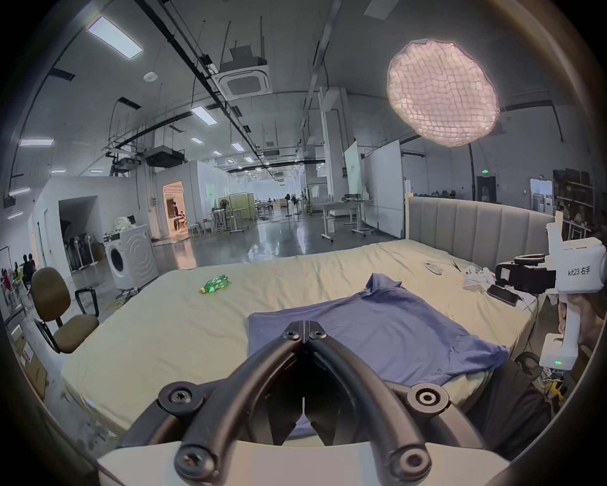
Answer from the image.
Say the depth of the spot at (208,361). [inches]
about 15.4 inches
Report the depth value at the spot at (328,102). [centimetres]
about 385.0 centimetres
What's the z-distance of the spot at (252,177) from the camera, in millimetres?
about 7237 millimetres
